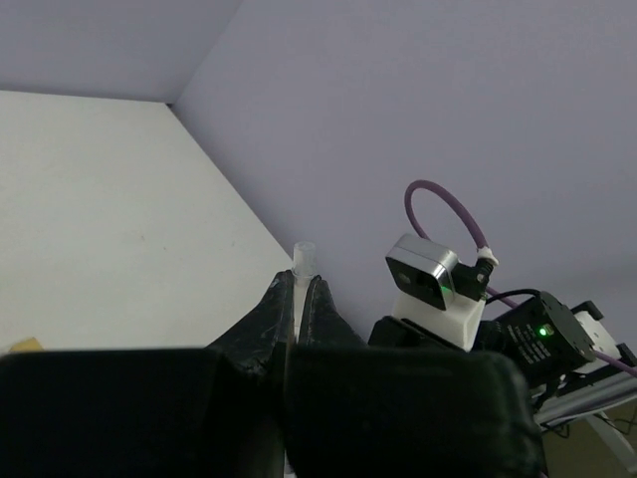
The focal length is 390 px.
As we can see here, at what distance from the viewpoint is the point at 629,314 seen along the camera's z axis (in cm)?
65.2

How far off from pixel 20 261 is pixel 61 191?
13.3 cm

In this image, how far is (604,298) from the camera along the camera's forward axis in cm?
66.1

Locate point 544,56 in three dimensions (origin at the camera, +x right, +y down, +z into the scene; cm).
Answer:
(35.4, -29.2, 60.5)

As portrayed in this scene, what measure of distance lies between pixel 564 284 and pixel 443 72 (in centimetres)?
42.7

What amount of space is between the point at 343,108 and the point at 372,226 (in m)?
0.24

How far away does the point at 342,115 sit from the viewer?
75.9 cm

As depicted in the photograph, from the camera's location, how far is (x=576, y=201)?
639mm

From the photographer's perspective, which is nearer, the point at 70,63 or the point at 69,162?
the point at 69,162

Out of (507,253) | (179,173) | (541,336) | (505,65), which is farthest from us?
(179,173)

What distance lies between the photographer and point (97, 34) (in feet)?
2.03

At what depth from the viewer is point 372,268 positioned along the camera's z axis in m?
0.82

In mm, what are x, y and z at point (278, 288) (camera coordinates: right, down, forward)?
(-13, 15, 127)

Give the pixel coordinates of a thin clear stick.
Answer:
[304, 254]

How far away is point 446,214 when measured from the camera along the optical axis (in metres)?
0.73

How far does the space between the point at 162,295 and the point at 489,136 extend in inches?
23.07

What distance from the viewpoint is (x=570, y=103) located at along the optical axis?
60.7 cm

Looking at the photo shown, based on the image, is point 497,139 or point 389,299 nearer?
point 497,139
